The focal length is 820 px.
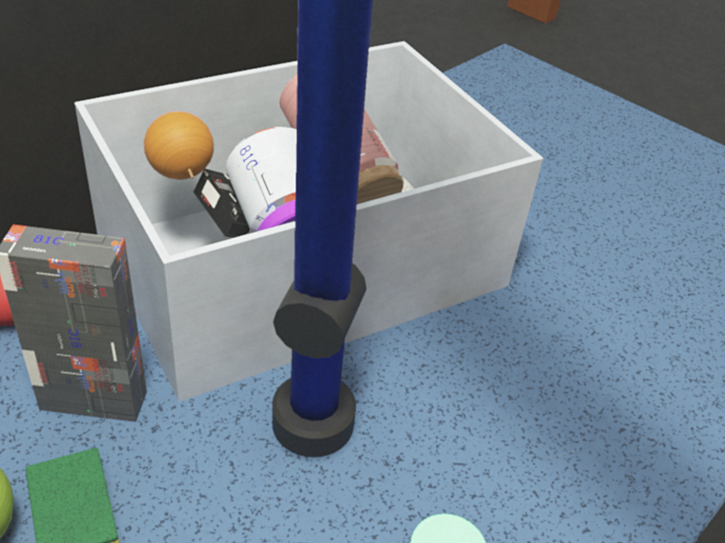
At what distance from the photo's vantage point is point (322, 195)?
54.4 cm

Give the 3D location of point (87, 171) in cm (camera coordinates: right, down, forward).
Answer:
(-28.5, -10.4, 84.7)

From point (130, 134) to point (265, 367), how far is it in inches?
11.13

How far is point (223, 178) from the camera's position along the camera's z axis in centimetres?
81.6

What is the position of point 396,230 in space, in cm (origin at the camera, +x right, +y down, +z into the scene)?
(3.1, -3.8, 75.2)

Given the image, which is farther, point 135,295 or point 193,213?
point 193,213

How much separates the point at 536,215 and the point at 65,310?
588 mm

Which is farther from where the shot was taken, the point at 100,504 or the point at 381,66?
the point at 381,66

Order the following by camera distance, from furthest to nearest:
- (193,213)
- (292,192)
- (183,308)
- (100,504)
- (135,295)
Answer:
(193,213)
(135,295)
(292,192)
(183,308)
(100,504)

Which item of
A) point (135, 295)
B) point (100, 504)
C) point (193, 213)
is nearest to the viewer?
point (100, 504)

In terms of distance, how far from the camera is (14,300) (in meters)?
0.64

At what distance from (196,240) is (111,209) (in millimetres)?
146

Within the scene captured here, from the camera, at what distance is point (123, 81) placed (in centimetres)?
122.4

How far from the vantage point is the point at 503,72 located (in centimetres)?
128.1

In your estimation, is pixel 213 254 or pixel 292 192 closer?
pixel 213 254

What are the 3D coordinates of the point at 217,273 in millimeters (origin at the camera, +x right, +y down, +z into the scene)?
(-119, 2, 673)

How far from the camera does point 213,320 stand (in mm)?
705

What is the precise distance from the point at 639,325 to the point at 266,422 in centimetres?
41.5

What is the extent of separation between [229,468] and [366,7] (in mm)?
414

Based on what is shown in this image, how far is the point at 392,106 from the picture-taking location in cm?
100.2

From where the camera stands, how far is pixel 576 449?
74.7cm

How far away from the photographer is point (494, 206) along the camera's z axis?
0.80m

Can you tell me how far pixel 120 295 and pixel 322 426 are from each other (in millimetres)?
202
